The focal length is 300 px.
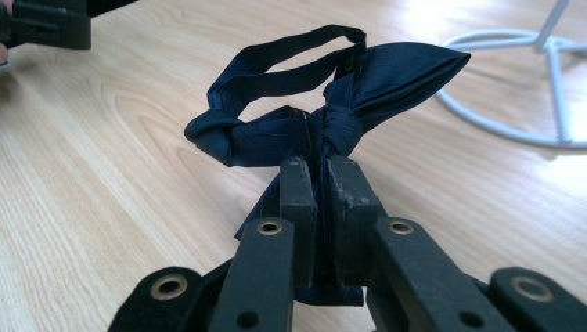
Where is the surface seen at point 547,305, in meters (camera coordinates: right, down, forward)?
(0.043, 0.023, 0.050)

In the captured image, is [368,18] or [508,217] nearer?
[508,217]

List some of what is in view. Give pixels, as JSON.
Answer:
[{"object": "dark navy bow tie", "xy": [326, 104]}]

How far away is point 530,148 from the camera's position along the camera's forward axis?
0.174 m

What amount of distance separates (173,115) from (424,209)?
17.5 cm

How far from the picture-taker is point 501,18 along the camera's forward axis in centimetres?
27.6

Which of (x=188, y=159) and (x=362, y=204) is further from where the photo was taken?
(x=188, y=159)

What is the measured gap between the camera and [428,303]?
0.049 metres

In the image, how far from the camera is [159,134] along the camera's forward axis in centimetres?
20.3

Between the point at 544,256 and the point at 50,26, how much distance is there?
30.2 centimetres

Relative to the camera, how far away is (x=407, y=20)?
0.942 feet

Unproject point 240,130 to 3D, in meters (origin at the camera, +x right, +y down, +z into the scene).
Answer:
(-0.021, -0.014, 0.121)

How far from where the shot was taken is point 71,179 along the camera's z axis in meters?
0.183

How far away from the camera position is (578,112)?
190mm

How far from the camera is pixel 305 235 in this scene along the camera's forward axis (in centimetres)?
7.6

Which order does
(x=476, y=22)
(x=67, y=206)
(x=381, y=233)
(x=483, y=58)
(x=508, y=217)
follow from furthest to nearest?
(x=476, y=22)
(x=483, y=58)
(x=67, y=206)
(x=508, y=217)
(x=381, y=233)

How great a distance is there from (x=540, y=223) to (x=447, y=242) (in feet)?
0.155

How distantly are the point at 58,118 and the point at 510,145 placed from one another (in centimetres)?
30.8
